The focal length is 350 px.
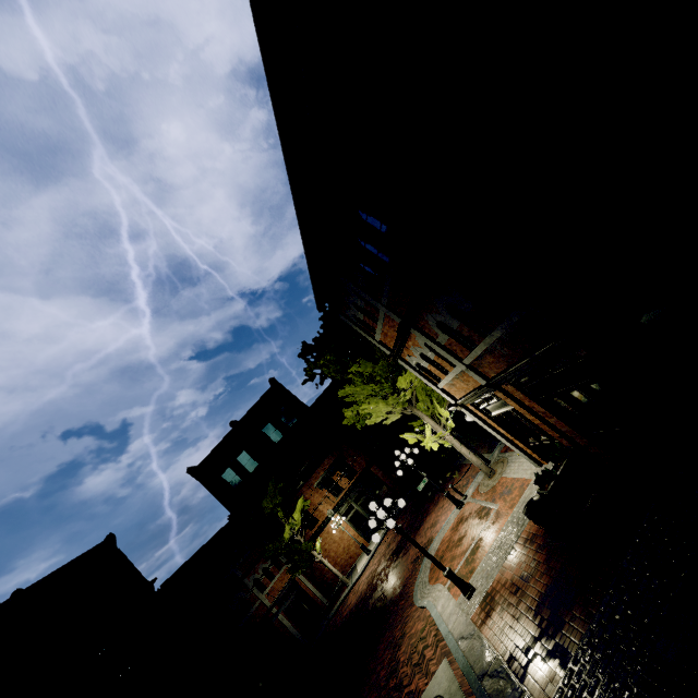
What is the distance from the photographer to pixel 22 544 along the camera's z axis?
239ft

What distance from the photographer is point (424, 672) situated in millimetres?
9625

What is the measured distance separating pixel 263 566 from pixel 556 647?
25.0 m

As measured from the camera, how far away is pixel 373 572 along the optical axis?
71.5ft

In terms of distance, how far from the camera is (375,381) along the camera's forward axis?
14.9 m

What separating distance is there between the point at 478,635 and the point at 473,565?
271 cm

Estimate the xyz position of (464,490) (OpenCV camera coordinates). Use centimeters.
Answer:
(569, 698, 1725)

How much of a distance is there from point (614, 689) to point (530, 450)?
6946mm

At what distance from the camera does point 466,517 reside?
14258 millimetres

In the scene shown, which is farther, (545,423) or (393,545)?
(393,545)

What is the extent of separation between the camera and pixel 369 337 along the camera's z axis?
43.0ft

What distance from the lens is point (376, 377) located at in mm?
15258

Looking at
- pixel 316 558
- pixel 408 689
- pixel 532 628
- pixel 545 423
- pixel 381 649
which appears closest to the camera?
pixel 532 628

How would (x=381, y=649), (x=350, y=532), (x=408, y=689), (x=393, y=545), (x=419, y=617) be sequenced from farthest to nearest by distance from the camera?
(x=350, y=532) → (x=393, y=545) → (x=381, y=649) → (x=419, y=617) → (x=408, y=689)

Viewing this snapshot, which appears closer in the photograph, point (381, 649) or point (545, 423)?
point (545, 423)

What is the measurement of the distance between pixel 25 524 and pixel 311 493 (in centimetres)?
8464

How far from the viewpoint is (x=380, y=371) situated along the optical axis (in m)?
14.9

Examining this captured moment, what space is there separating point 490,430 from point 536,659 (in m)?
6.37

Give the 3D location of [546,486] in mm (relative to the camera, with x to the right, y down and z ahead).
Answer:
(4892, 3410, 8625)

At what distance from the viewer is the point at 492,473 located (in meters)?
14.7

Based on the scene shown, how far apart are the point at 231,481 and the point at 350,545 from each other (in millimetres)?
11312

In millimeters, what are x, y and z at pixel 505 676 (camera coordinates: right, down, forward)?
(3081, 6452, 6871)

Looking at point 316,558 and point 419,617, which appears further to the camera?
point 316,558
